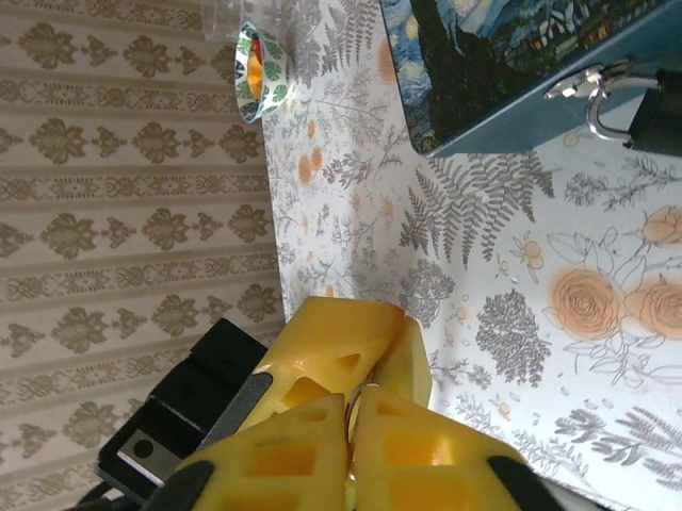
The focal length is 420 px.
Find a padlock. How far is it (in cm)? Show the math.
Location: (654, 132)
Edge pixels: (634, 76), (634, 148)
Size in the image = 148 - 76 = 72 px
Actual size ~ 2.9 cm
Depth = focal length * actual size / size in the image = 420 * 2.9 / 72 = 16.9 cm
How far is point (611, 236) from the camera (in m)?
0.213
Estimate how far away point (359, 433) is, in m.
0.071
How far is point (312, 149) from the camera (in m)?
0.516
